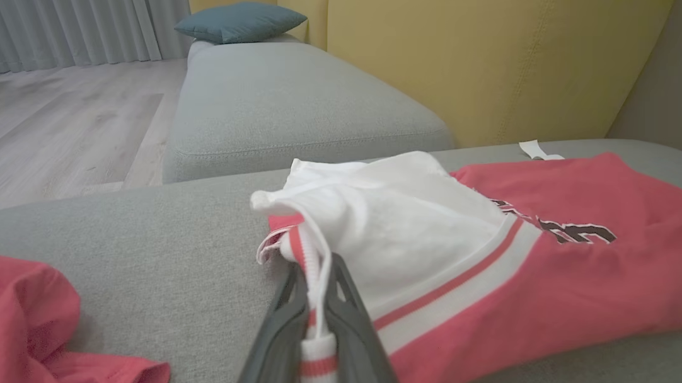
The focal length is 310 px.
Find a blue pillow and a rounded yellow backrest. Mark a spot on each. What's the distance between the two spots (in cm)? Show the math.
Blue pillow: at (246, 21), depth ~ 134.6 cm
Rounded yellow backrest: at (520, 65), depth ~ 50.0 cm
Offset across the image ~ 93.3 cm
Depth offset = 134.6 - 50.0 = 84.6 cm
Straight-line distance = sqrt(offset across the image**2 + depth offset**2) = sqrt(93.3**2 + 84.6**2) = 125.9 cm
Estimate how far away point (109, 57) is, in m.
2.843
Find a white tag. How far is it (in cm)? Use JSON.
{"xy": [529, 145], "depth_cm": 39.8}
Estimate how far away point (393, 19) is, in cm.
81.9
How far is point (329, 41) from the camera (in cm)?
132.1
